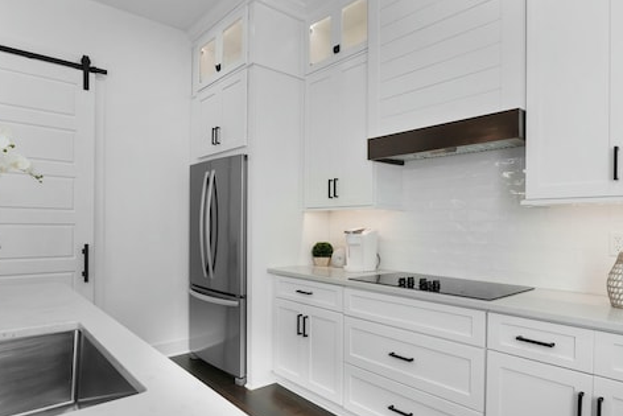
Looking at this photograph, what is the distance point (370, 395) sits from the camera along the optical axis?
91.8 inches

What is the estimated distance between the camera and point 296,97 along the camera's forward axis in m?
3.33

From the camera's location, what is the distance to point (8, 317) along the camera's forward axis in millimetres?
1263

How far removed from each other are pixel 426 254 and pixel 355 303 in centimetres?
65

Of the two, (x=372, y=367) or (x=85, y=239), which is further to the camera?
(x=85, y=239)

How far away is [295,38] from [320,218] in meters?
1.45

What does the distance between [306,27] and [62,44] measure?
1.88 metres

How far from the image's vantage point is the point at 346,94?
2955 millimetres

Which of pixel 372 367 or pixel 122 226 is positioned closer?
pixel 372 367

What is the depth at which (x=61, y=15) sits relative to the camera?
133 inches

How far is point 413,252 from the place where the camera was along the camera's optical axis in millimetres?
2819

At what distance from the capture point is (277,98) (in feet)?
10.6

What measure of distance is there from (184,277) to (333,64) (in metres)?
2.30

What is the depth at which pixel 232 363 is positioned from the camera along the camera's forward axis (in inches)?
122

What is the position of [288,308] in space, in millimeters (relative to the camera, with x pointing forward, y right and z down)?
(2976, -163, 735)

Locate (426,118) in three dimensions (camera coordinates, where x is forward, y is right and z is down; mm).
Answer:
(2366, 674, -518)

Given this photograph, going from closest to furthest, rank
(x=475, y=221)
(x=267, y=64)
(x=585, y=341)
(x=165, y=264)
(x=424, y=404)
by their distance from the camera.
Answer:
(x=585, y=341)
(x=424, y=404)
(x=475, y=221)
(x=267, y=64)
(x=165, y=264)

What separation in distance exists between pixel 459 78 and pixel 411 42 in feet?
1.41

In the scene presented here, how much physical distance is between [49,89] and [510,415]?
3.68 meters

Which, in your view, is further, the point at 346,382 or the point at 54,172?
the point at 54,172

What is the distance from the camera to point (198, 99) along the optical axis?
12.6 feet

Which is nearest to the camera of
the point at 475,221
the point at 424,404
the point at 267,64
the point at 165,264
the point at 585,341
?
the point at 585,341

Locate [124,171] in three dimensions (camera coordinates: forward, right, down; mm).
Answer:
(3577, -1555, -302)
